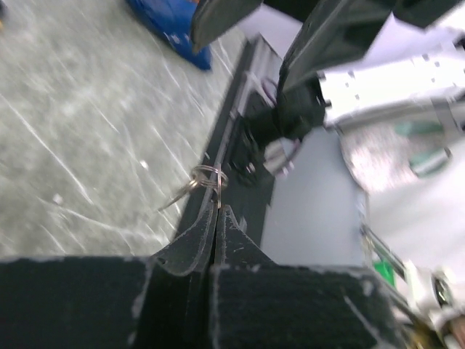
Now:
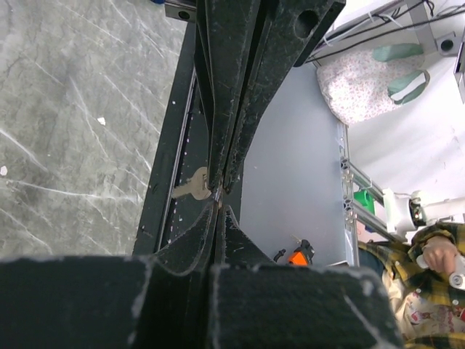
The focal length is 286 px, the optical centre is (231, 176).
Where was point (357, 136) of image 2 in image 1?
[378, 205]
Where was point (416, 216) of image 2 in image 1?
[440, 293]
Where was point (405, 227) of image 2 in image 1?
[427, 304]
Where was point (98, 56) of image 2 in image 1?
[149, 110]
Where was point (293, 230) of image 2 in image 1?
hidden
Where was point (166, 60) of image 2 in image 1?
[204, 117]
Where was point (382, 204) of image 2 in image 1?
[403, 278]
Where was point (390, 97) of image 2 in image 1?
[411, 169]
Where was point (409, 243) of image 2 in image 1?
[433, 325]
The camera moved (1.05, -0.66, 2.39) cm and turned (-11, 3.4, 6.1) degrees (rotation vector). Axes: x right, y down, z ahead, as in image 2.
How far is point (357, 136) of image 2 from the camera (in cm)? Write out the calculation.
In image 1: (378, 205)
Lens distortion: small
With the camera's turn undone = (378, 205) rotated by (11, -3.4, -6.1) degrees = (357, 135)
Disparity in y = 135 - 136 = -1 px, too small to triangulate
Estimated depth ~ 125.5 cm
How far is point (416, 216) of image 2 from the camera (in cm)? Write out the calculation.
In image 1: (440, 293)
Lens distortion: small
With the camera's turn undone = (440, 293) rotated by (11, -3.4, -6.1) degrees = (413, 210)
Disparity in y = 210 - 216 = -6 px, too small to triangulate
Estimated depth ~ 88.7 cm
